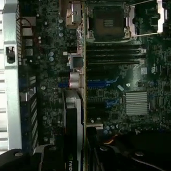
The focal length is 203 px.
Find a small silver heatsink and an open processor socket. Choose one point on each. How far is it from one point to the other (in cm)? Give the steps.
Small silver heatsink: pixel (136, 102), depth ≈ 39.5 cm
Open processor socket: pixel (108, 24), depth ≈ 39.2 cm
Offset across the image ≈ 16.3 cm
Depth offset = 39.5 - 39.2 = 0.3 cm
Straight-line distance = √(offset across the image² + depth offset²) = √(16.3² + 0.3²) = 16.3 cm
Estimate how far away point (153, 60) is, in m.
0.399
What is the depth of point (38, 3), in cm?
38.9
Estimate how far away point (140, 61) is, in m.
0.394
